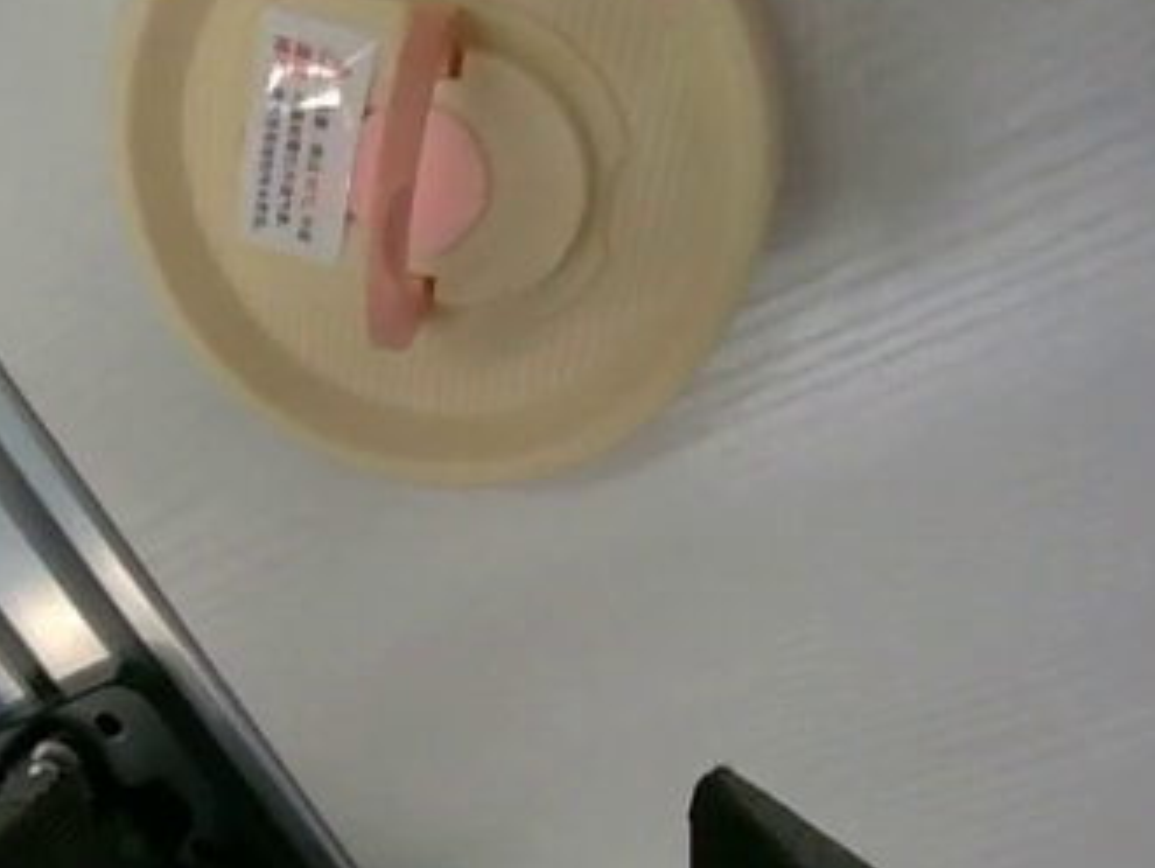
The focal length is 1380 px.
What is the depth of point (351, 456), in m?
0.259
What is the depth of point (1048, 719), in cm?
26.9
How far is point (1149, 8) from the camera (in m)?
0.204
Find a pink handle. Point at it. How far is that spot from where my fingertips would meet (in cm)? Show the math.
Where the fingertips would meet: pixel (378, 789), depth ~ 14.9 cm
Pink handle: pixel (400, 295), depth ~ 21.8 cm
Forward = object depth - fingertip depth = 21.8 - 14.9 = 6.9 cm
Right of the fingertips ~ 0.2 cm
Down from the fingertips ~ -6.9 cm
Straight-line distance = sqrt(forward**2 + right**2 + down**2) = sqrt(6.9**2 + 0.2**2 + (-6.9)**2) = 9.8 cm
